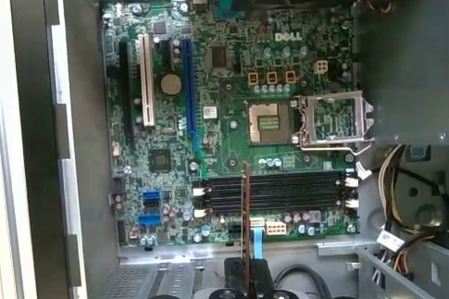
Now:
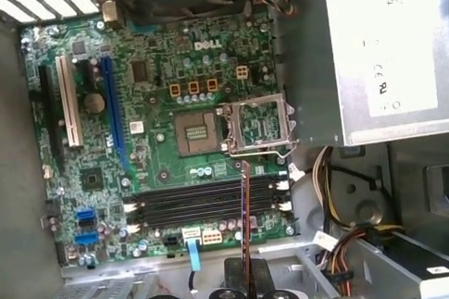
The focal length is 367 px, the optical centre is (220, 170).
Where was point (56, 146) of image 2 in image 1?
[129, 124]
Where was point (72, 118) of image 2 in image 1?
[149, 98]
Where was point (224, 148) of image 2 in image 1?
[295, 141]
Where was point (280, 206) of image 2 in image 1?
[347, 203]
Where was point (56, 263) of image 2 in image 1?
[116, 241]
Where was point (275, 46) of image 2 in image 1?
[353, 44]
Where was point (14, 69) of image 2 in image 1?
[94, 43]
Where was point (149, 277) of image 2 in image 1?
[208, 263]
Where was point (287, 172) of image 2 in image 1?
[354, 170]
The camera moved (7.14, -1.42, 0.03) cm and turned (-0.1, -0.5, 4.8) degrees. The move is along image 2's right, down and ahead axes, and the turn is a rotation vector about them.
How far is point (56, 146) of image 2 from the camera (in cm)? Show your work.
Same point in image 1: (129, 124)
Lens distortion: small
Without the rotation = (129, 124) rotated by (0.1, 0.5, -4.8) degrees = (129, 131)
Disparity in x = 129 - 56 = 73 px
Pixels from centre = 129 - 220 = -91 px
Depth = (focal length × move right - pixels from centre × move ahead) / disparity = (367 × 7.14 - (-91) × 0.03) / 73 = (2620.38 - (-2.73)) / 73 = 2623.11 / 73 = 35.9 cm
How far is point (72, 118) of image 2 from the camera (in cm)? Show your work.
Same point in image 1: (149, 98)
Lens distortion: small
Without the rotation = (149, 98) rotated by (0.1, 0.5, -4.8) degrees = (147, 104)
Disparity in x = 147 - 72 = 75 px
Pixels from centre = 147 - 220 = -73 px
Depth = (focal length × move right - pixels from centre × move ahead) / disparity = (367 × 7.14 - (-73) × 0.03) / 75 = (2620.38 - (-2.19)) / 75 = 2622.57 / 75 = 35.0 cm
